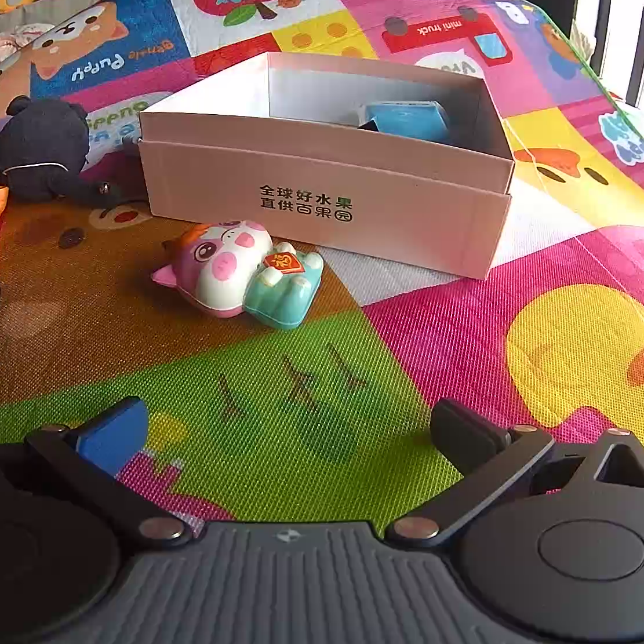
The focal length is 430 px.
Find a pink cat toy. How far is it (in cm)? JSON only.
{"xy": [243, 273], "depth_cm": 17.1}
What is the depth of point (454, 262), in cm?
20.9
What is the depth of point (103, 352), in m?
0.179
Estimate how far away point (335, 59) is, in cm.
33.6
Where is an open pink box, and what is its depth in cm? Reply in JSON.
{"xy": [324, 197], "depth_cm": 21.1}
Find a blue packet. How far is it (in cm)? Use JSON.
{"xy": [405, 119], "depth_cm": 26.3}
